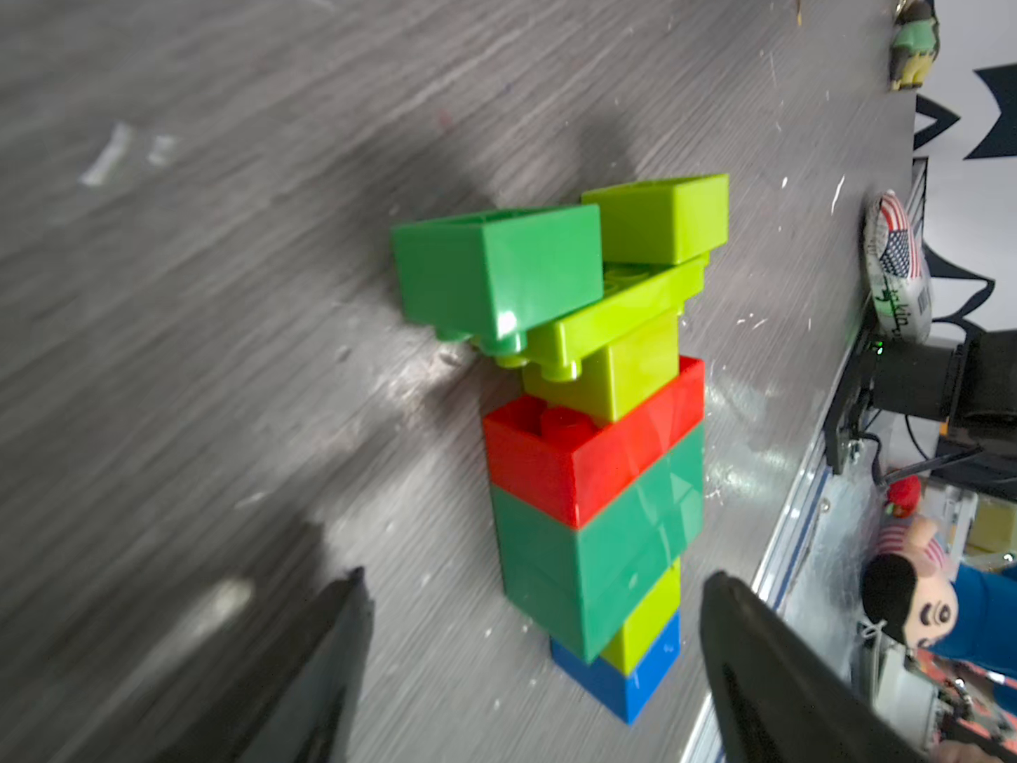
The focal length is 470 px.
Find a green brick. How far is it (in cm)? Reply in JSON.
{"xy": [581, 578], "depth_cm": 11.2}
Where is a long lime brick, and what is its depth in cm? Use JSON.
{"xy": [665, 219], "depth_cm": 11.5}
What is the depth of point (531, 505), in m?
0.12
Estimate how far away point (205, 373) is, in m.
0.08
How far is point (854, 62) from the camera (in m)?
0.32
